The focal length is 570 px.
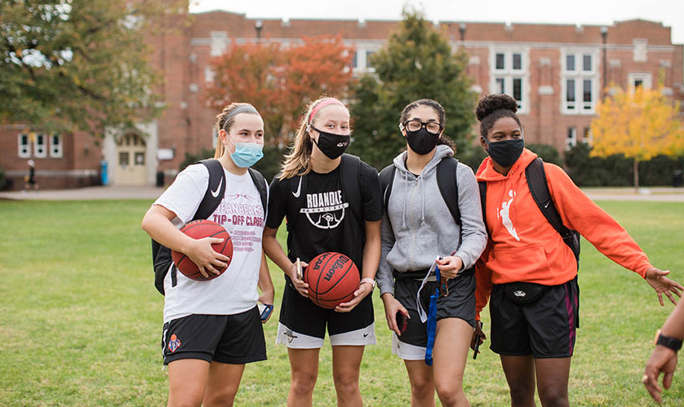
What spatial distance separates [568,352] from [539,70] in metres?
49.0

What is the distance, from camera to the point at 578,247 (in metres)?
3.99

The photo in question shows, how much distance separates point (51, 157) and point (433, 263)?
4541 centimetres

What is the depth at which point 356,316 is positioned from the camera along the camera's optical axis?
3995mm

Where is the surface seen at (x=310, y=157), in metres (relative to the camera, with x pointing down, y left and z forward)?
(-0.34, 0.23, 4.08)

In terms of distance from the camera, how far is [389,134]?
93.2 ft

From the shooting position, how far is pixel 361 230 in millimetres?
4067

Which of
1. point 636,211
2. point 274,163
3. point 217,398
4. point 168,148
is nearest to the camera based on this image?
point 217,398

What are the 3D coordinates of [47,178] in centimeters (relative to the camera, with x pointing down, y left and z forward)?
(-192, 2231, 4287)

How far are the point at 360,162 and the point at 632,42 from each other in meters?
53.8

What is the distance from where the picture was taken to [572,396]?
17.1ft

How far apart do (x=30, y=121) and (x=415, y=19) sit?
19414 mm

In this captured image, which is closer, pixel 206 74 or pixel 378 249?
pixel 378 249

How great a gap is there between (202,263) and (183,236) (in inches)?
7.5

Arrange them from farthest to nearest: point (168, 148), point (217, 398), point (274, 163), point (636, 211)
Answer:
point (168, 148)
point (274, 163)
point (636, 211)
point (217, 398)

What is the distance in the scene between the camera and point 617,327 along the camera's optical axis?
24.5ft

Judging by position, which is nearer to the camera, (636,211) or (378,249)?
(378,249)

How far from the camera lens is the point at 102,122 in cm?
2919

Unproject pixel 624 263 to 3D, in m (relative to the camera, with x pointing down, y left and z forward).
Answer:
(0.38, -1.79, 3.57)

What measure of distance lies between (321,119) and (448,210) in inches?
42.9

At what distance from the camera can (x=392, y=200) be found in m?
4.01

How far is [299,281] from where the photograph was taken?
3.79m

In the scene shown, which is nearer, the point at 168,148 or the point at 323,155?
the point at 323,155
